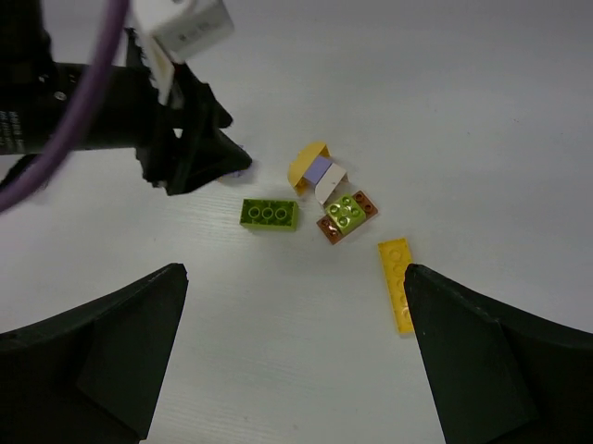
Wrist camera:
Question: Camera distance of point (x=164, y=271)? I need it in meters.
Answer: 0.133 meters

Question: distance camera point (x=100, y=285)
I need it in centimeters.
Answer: 46.3 centimeters

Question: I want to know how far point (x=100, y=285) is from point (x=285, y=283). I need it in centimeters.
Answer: 24.4 centimeters

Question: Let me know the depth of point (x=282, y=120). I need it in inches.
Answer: 18.7 inches

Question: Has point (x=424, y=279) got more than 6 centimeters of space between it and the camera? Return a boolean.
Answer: True

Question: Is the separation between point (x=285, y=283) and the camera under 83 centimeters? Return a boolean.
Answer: True

